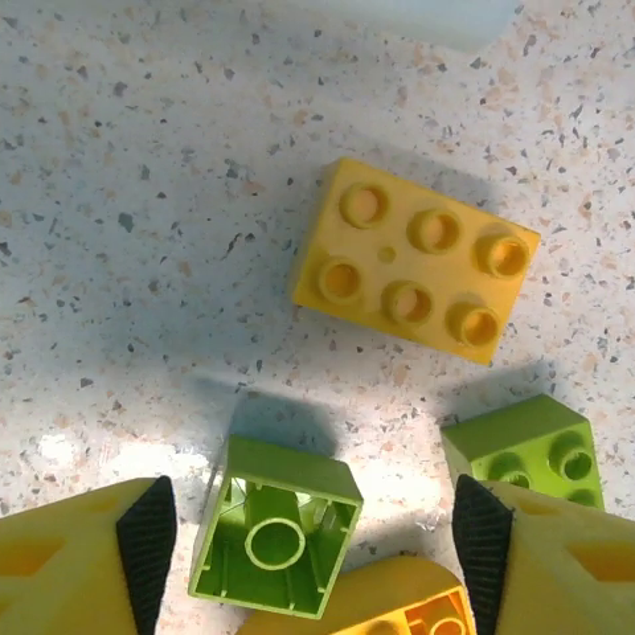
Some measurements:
<question>Suppose this picture is shown in an ordinary, unmirrored preview. Does the yellow brick at (416,258) appear on the left or right side of the upturned lime brick at (278,543)?
1) right 2) left</question>
<answer>1) right</answer>
<question>Rotate the picture 90 degrees clockwise. Does the yellow brick at (416,258) end up above or below the upturned lime brick at (278,543)?
1) below 2) above</question>
<answer>1) below</answer>
